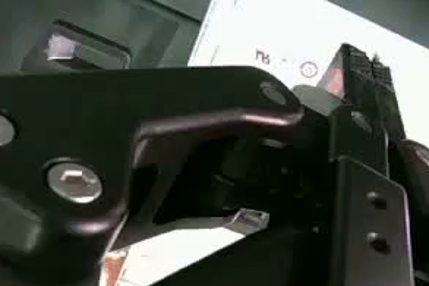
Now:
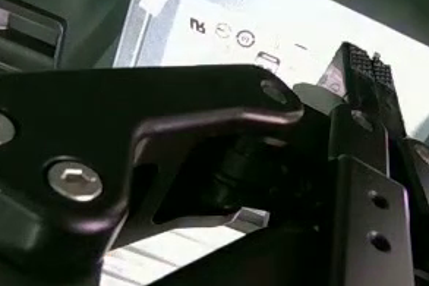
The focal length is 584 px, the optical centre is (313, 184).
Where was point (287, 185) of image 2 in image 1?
moved
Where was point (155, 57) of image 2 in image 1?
hidden
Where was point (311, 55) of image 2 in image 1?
hidden
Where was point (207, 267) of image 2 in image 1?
on the gripper
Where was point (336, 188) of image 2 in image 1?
on the gripper
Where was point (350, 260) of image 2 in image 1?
on the gripper
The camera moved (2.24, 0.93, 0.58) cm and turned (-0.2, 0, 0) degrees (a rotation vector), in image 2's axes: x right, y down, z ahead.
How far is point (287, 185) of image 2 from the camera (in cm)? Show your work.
Same point in image 1: it moved, so can't triangulate
Estimated depth ≈ 11.9 cm
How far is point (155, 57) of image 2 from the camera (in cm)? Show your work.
Same point in image 1: hidden, so can't triangulate
Estimated depth ≈ 21.3 cm
